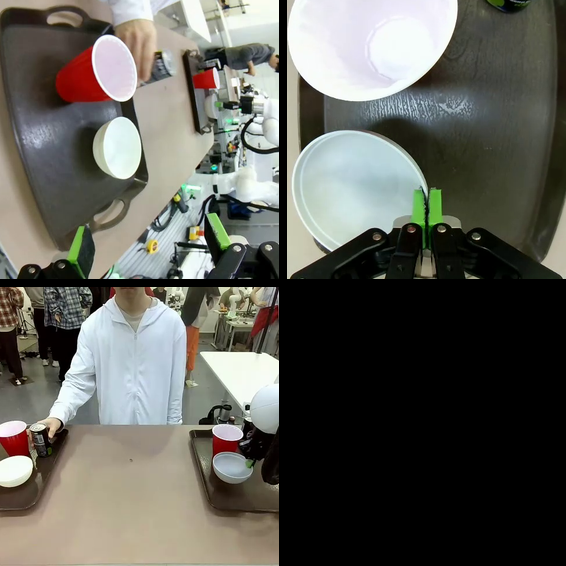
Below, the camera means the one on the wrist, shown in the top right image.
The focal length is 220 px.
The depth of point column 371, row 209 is 17.9cm.
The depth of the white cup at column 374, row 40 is 20.4cm.
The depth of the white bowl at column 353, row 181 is 17.3cm.
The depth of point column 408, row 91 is 21.5cm.
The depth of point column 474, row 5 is 19.3cm.
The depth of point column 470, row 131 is 21.9cm.
